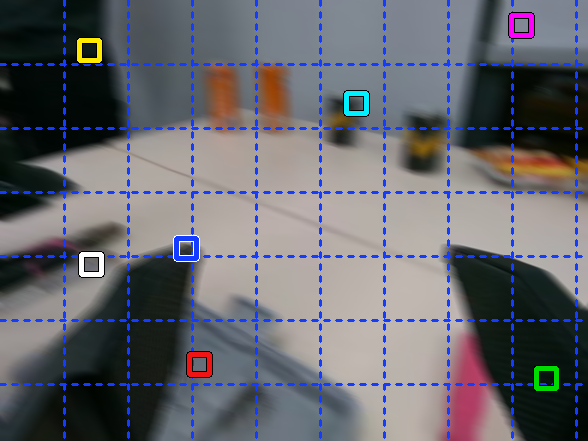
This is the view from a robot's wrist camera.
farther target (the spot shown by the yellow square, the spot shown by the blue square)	The spot shown by the yellow square.
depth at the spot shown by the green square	0.064 m.
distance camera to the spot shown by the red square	0.238 m.
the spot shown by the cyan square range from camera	0.630 m.
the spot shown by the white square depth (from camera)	0.348 m.
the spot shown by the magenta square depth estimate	0.611 m.
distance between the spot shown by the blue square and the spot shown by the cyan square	0.588 m.
